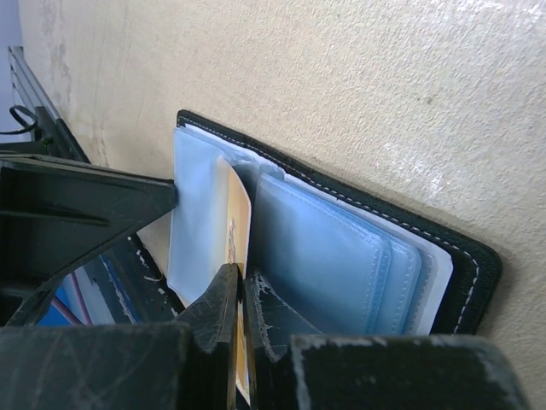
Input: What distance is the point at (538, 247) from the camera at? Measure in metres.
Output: around 0.084 m
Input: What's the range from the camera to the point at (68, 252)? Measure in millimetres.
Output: around 177 mm
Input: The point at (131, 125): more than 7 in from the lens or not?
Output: yes
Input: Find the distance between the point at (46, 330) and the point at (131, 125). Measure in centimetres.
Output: around 23.8 cm
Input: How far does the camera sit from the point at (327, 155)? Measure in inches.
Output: around 4.9 in
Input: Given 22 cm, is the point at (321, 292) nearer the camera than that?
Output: yes
